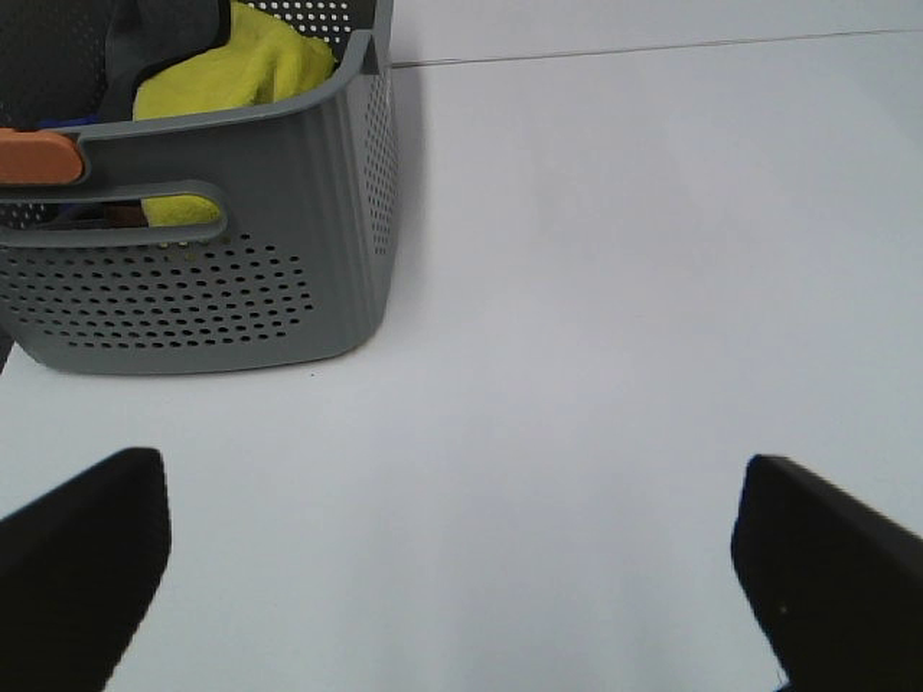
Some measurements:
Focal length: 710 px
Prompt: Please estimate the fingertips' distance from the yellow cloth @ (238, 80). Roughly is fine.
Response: The yellow cloth @ (238, 80) is 0.39 m away.

